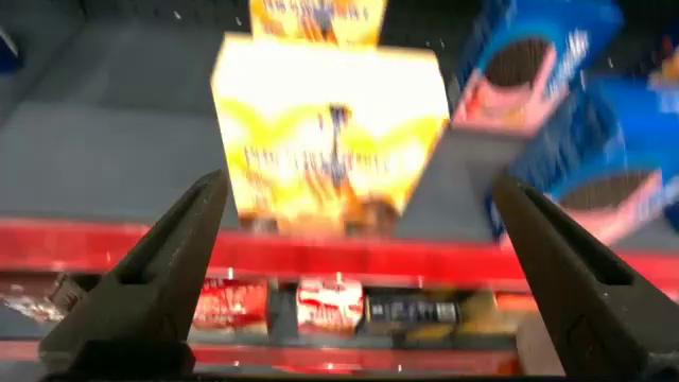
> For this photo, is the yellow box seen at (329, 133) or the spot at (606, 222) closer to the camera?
The nearer one is the yellow box seen at (329, 133).
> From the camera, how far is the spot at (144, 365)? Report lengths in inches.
2.4 in, roughly.
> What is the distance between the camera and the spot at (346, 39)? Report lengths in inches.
Approximately 11.5 in.
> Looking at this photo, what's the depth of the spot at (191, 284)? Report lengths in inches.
The spot at (191, 284) sits about 3.5 in away.
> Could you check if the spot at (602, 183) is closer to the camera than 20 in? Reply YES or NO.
YES
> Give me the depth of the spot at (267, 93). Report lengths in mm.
Roughly 152 mm.
